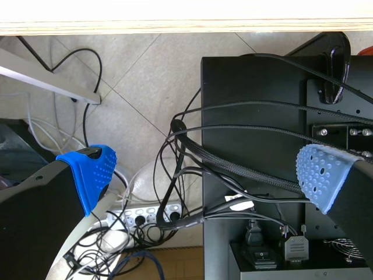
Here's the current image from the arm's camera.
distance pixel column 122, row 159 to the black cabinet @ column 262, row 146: 63.2 cm
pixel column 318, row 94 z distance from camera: 35.1 cm
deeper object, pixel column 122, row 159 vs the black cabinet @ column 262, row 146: pixel column 122, row 159
